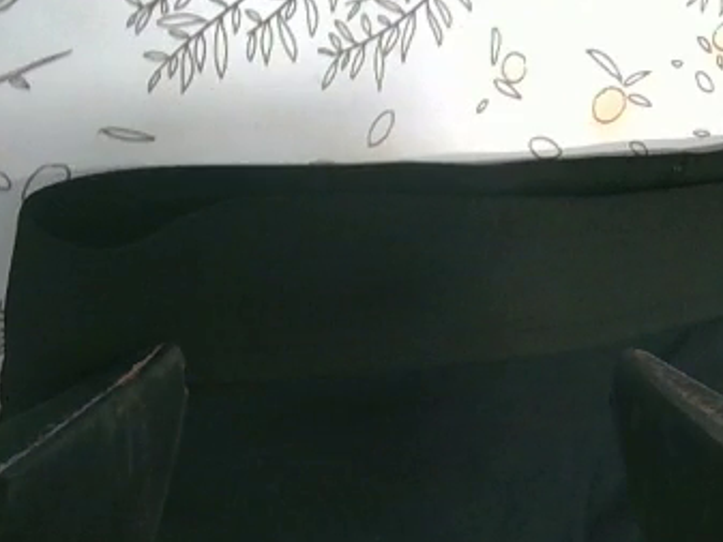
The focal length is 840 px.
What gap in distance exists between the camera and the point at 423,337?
0.566ft

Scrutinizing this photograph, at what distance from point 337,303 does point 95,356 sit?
45 millimetres

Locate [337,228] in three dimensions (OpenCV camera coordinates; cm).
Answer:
(-0.4, -0.8, 15.8)

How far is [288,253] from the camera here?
155 mm

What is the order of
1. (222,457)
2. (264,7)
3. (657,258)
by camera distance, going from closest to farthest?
(264,7)
(222,457)
(657,258)

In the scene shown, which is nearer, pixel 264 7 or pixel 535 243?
pixel 264 7

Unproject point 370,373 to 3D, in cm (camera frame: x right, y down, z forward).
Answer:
(0.2, 2.1, 17.2)

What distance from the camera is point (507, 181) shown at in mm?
173

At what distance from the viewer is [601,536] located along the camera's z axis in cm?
22.4

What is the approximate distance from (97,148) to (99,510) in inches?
2.33

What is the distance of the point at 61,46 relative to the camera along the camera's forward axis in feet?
0.432

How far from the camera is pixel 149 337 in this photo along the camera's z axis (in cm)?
15.0

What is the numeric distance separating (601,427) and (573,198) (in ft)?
0.207

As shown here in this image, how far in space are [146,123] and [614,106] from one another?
9.8 centimetres

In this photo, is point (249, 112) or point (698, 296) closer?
point (249, 112)

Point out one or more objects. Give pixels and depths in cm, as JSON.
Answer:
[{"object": "waistband", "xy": [550, 260], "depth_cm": 18.0}]

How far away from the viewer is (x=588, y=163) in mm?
180

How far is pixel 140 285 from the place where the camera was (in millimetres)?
146
